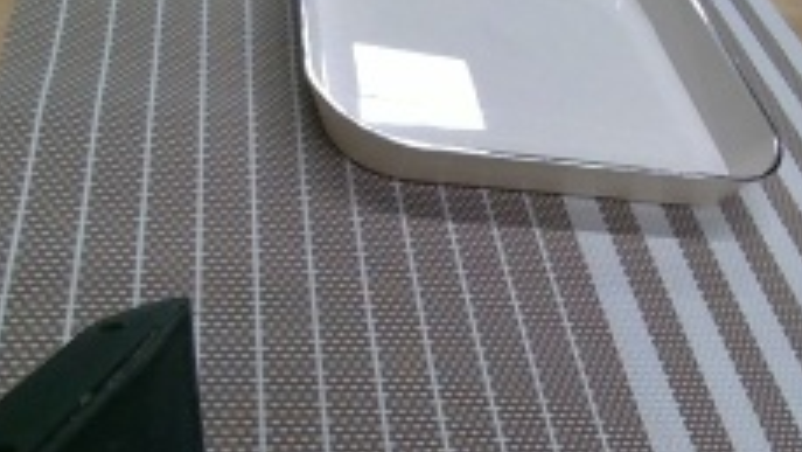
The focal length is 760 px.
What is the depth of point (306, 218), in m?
0.192
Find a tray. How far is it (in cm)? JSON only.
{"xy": [516, 64], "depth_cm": 26.0}
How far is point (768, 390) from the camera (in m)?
0.200
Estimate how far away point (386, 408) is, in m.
0.165
